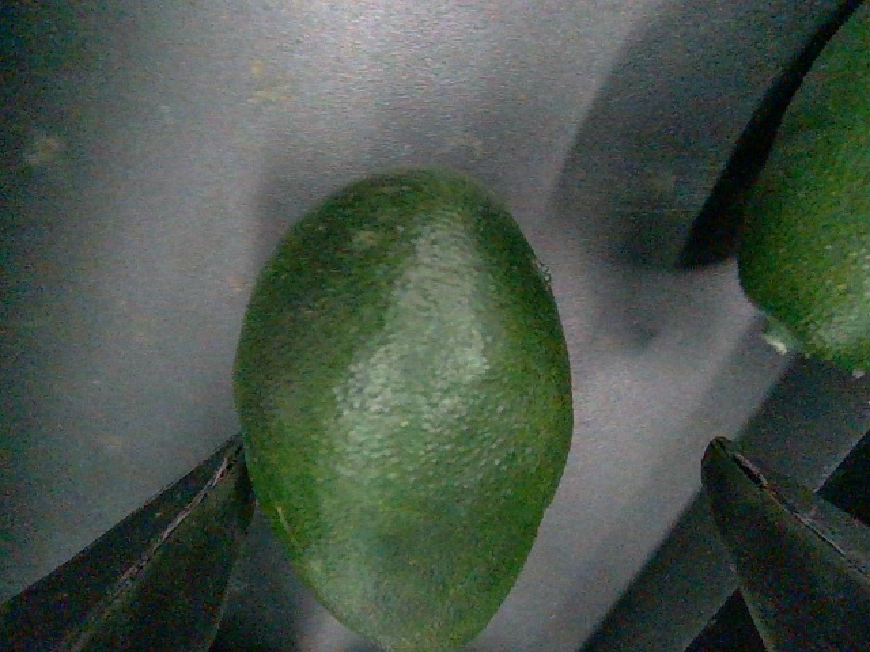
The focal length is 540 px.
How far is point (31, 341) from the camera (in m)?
0.125
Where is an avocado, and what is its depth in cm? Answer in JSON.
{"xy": [403, 374], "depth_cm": 7.1}
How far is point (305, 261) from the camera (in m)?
0.076
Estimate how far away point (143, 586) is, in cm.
6.7
